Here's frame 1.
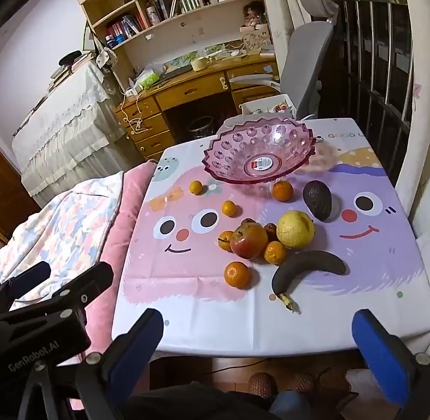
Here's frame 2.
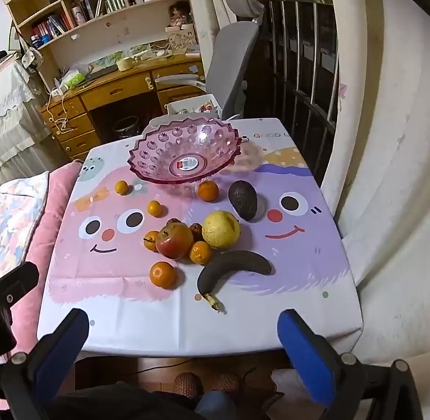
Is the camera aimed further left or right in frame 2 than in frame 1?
Right.
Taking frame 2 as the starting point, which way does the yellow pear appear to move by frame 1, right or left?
Right.
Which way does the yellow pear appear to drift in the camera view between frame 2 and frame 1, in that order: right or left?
Right.
